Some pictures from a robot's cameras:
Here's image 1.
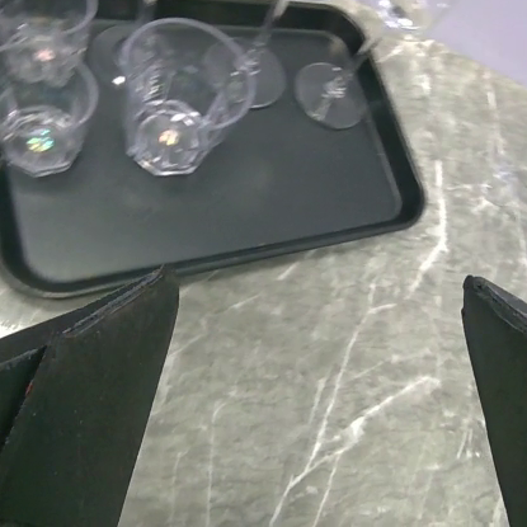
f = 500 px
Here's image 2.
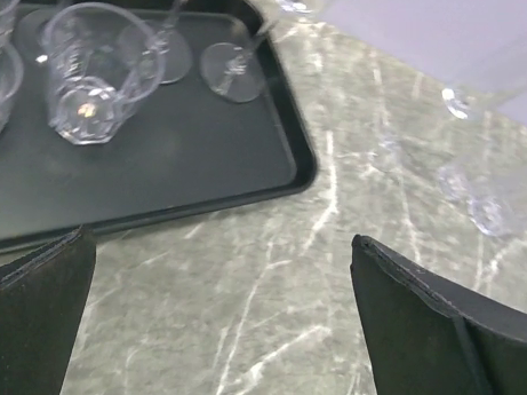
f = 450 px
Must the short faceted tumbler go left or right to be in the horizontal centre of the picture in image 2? Right
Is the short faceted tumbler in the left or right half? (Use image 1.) Left
